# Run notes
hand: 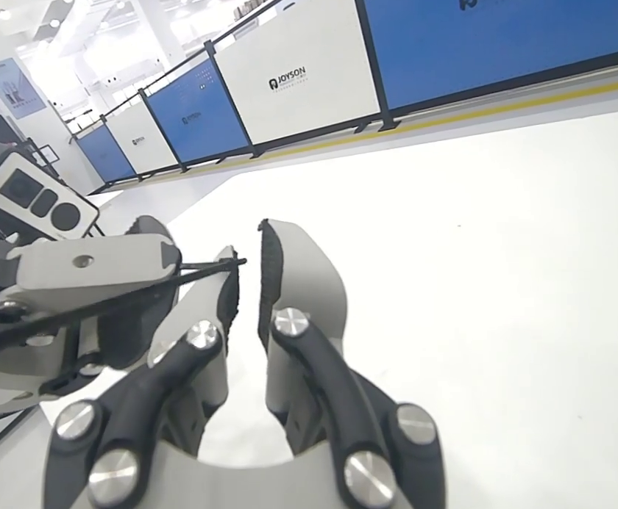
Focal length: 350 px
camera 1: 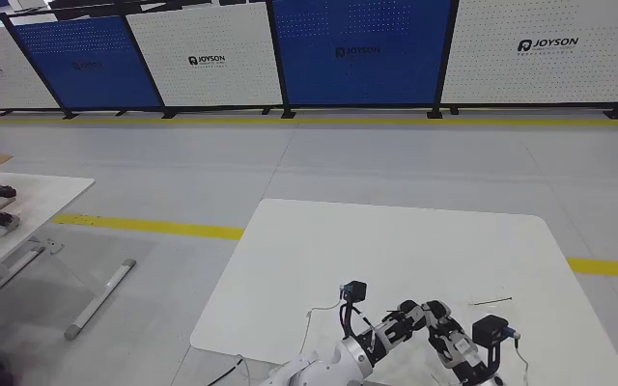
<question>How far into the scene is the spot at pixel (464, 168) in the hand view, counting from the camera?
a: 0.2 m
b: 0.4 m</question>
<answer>b</answer>
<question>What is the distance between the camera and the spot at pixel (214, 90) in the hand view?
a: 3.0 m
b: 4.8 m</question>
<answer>a</answer>
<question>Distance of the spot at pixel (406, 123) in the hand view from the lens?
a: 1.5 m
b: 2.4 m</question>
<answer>b</answer>
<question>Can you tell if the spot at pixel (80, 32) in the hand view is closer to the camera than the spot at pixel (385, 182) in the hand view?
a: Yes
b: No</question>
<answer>b</answer>
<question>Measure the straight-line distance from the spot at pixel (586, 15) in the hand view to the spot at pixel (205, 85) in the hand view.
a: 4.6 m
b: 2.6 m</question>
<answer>b</answer>
